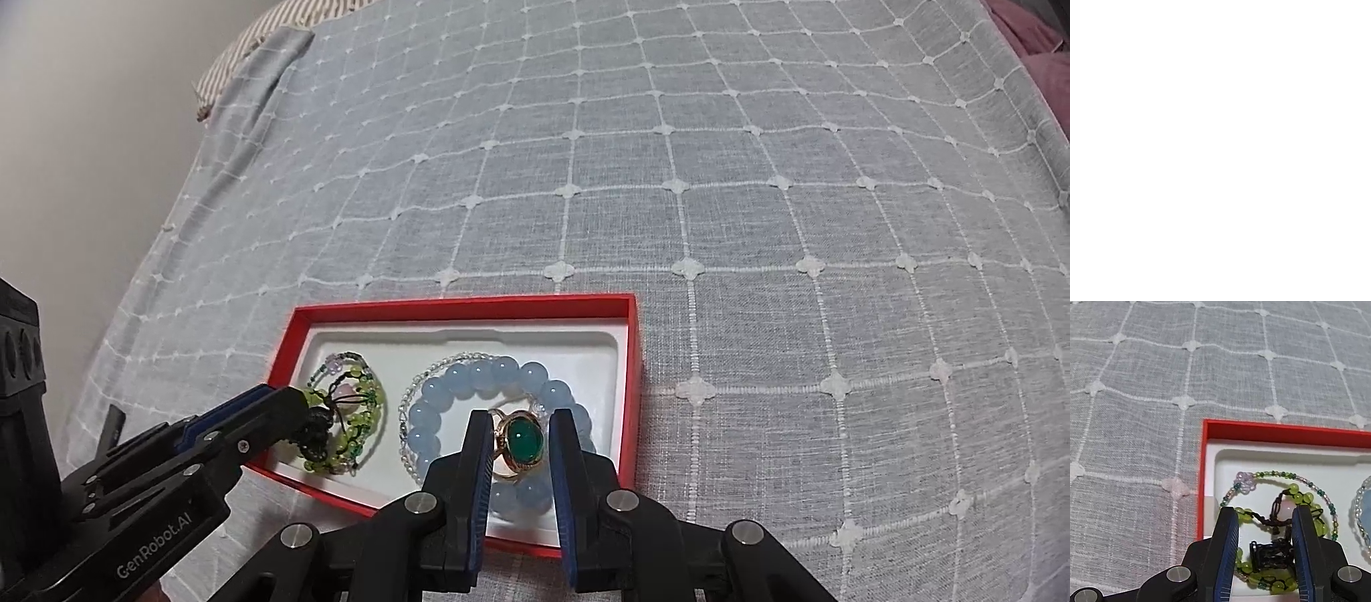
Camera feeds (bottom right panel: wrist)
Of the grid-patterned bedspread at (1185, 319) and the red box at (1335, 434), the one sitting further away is the grid-patterned bedspread.
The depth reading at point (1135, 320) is 28 cm.
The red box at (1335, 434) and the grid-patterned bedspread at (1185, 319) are 21 cm apart.
